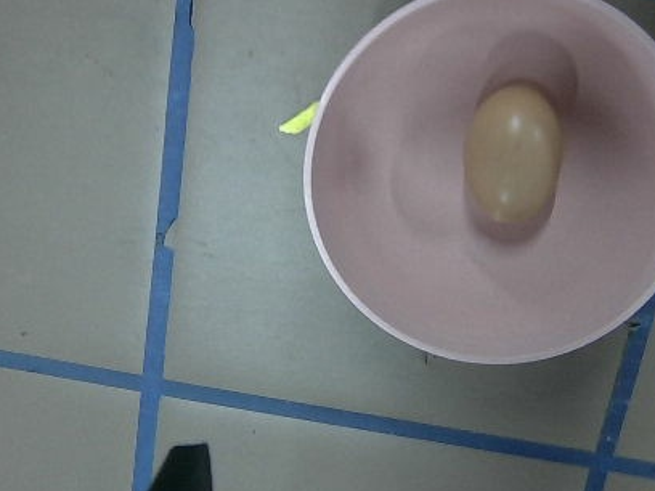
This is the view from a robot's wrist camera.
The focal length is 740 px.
Teleop check — nudging the hand 10 inches forward, would it still be short of the egg at (516,137)? Answer: no
Side offset from my fingertips to the egg at (516,137)? Roughly is fine. Answer: 2 inches right
